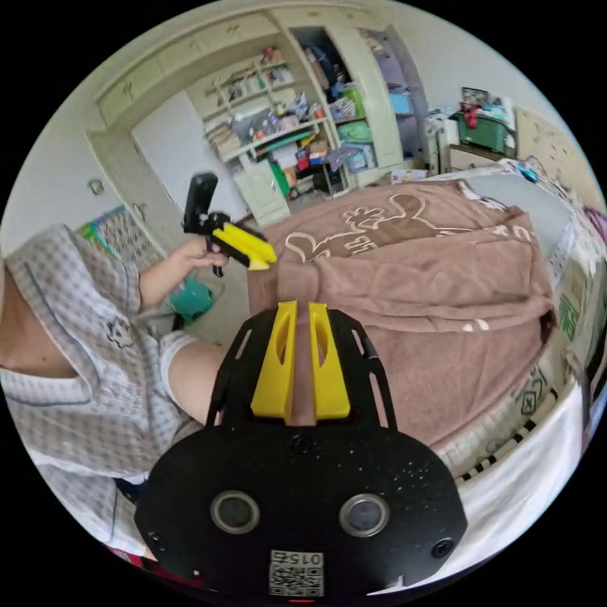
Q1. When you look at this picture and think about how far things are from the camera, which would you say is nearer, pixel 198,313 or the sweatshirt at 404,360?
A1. the sweatshirt at 404,360

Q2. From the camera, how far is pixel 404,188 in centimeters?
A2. ~50.9 centimetres

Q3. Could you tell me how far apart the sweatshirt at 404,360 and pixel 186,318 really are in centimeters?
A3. ~194.7 centimetres

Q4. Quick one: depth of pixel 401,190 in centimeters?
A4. ~50.5 centimetres

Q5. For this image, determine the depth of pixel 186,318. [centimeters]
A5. ~163.1 centimetres

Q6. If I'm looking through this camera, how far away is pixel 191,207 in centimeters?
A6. ~25.5 centimetres

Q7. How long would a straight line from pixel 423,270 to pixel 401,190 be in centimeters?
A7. ~45.0 centimetres

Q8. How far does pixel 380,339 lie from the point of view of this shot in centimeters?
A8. ~23.7 centimetres

